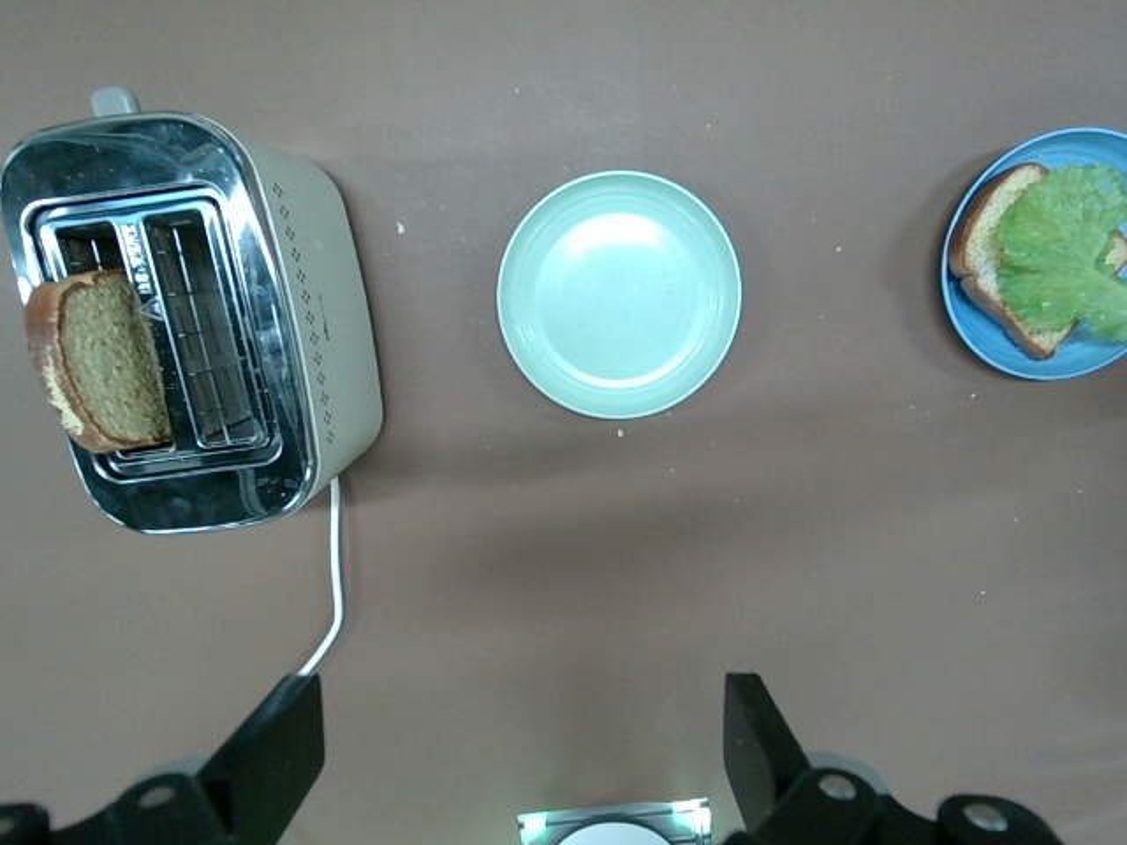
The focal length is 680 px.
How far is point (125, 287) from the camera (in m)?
0.41
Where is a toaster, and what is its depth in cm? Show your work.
Pixel: (229, 233)
Endpoints: (147, 113), (250, 522)
Apparent size = √((250 - 147)² + (522 - 113)²) = 422 px
Real size ≈ 24.5 cm
Depth = focal length × real size / apparent size = 680 × 24.5 / 422 = 39.5 cm
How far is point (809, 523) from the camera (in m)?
0.62
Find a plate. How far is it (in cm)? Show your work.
Pixel: (620, 289)
Endpoints: (618, 171), (618, 418)
Apparent size = 418 - 171 = 247 px
Real size ≈ 19.9 cm
Depth = focal length × real size / apparent size = 680 × 19.9 / 247 = 54.8 cm
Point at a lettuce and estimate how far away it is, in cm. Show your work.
Pixel: (1059, 227)
Endpoints: (1061, 168), (1061, 328)
Apparent size = 328 - 168 = 160 px
Real size ≈ 12.3 cm
Depth = focal length × real size / apparent size = 680 × 12.3 / 160 = 52.3 cm
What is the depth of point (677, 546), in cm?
62.7
